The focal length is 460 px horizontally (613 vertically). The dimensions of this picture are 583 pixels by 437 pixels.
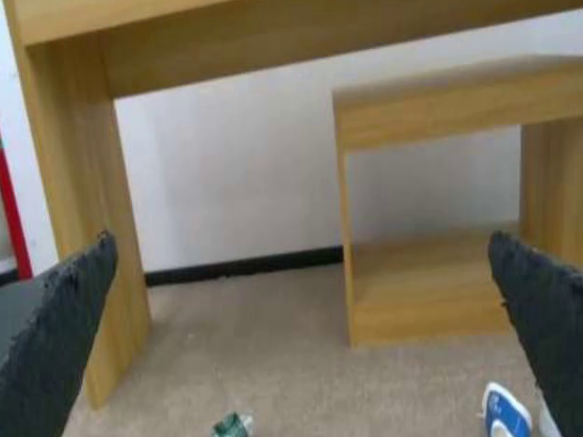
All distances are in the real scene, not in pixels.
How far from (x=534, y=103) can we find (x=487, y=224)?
1.862 feet

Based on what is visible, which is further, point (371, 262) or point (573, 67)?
point (371, 262)

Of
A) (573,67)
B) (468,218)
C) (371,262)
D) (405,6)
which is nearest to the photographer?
(573,67)

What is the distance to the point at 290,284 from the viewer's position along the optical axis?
1571mm

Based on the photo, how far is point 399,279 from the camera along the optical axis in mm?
1293

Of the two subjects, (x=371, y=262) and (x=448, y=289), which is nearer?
(x=448, y=289)

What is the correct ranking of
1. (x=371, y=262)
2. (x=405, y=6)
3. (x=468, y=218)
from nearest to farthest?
1. (x=405, y=6)
2. (x=371, y=262)
3. (x=468, y=218)

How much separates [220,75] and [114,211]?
0.43 meters

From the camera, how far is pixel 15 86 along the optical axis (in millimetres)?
1642

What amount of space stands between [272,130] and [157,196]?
47.3cm

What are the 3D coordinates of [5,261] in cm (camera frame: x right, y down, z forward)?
(-129.3, 14.4, 196.8)

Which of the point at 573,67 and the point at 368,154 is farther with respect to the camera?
the point at 368,154

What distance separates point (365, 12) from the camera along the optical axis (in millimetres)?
1236

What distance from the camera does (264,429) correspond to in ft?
3.21

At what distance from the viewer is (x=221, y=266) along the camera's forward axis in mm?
1707

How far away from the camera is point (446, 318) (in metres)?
1.18

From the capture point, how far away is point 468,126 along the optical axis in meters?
1.10

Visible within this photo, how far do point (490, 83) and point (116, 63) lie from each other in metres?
1.00

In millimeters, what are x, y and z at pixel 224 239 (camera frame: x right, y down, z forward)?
(-253, 61, 1697)

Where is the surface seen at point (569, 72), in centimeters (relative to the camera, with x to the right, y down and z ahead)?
(62.5, -24.7, 106.1)

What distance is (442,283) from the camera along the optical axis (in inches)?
48.74

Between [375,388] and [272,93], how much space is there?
870mm

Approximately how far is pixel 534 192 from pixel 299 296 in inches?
29.02
